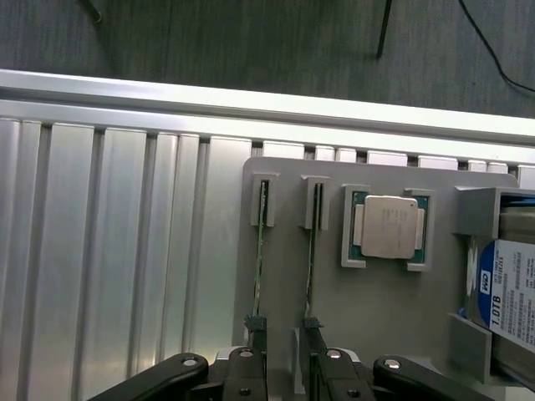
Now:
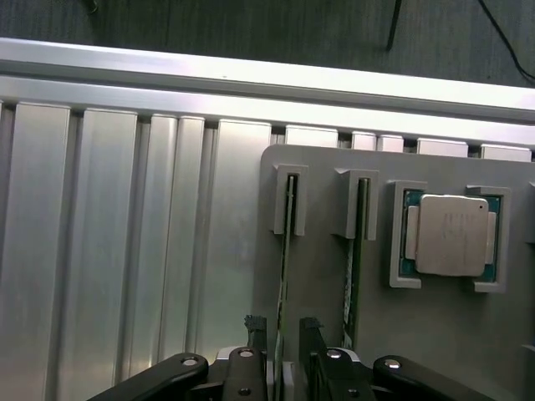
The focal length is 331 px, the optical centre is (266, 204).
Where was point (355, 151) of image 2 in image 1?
[316, 162]
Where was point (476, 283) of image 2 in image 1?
[408, 264]
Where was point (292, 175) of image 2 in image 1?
[264, 181]
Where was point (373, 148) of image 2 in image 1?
[332, 158]
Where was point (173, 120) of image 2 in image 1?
[175, 137]
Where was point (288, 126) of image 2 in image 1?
[265, 142]
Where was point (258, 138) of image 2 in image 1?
[241, 151]
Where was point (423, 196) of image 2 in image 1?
[367, 197]
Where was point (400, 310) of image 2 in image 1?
[352, 286]
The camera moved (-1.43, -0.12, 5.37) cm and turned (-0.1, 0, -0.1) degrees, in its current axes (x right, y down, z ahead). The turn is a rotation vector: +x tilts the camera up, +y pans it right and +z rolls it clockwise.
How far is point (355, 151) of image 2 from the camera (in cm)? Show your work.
Match in image 1: (316, 162)
Lens distortion: small
Without the rotation = (316, 162) rotated by (0.1, 0, 0.1) degrees = (316, 162)
Parallax in x = 316 − 355 = -39 px
Pixels from centre = 316 − 266 = 50 px
Depth = (focal length × move right − pixels from centre × move ahead) / parallax = (331 × (-1.43) − 50 × 5.37) / (-39) = (-473.33 − 268.5) / (-39) = -741.83 / (-39) = 19.0 cm
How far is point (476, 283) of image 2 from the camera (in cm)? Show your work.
Match in image 1: (408, 264)
Lens distortion: small
Without the rotation = (408, 264) rotated by (0.1, 0, 0.1) degrees = (408, 264)
Parallax in x = 408 − 476 = -68 px
Pixels from centre = 408 − 266 = 142 px
Depth = (focal length × move right − pixels from centre × move ahead) / parallax = (331 × (-1.43) − 142 × 5.37) / (-68) = (-473.33 − 762.54) / (-68) = -1235.87 / (-68) = 18.2 cm
